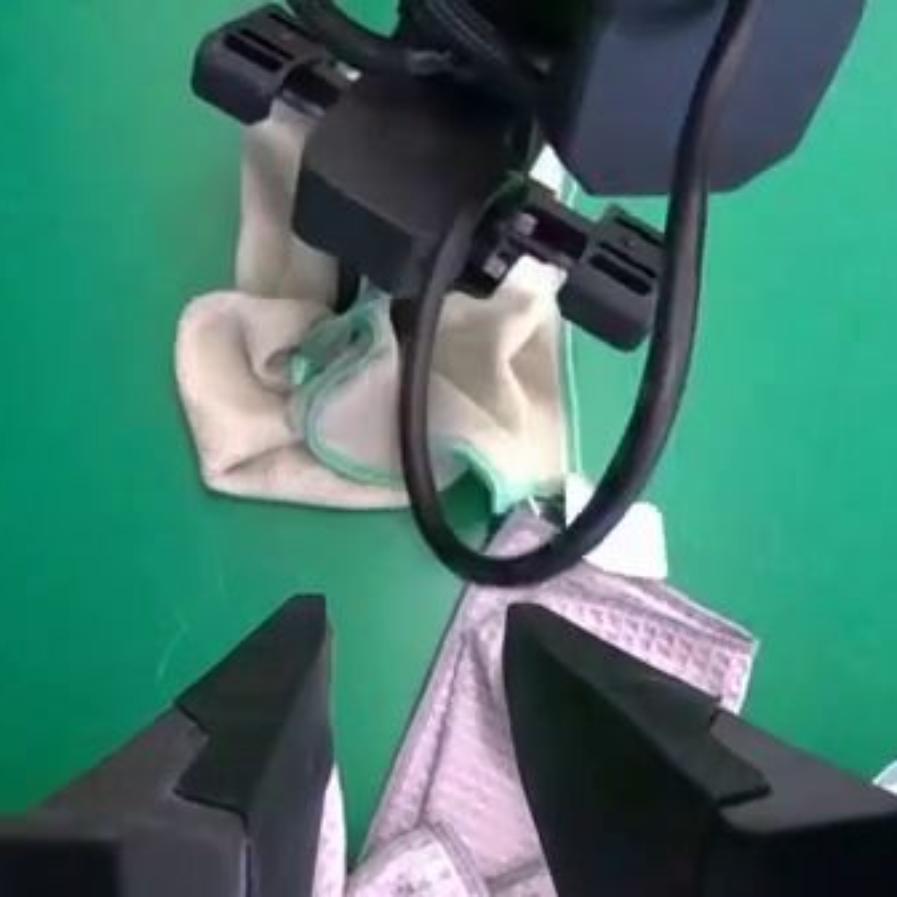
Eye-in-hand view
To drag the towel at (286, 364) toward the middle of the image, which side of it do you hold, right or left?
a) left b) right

b) right

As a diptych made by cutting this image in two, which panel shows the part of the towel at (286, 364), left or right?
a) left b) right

a) left

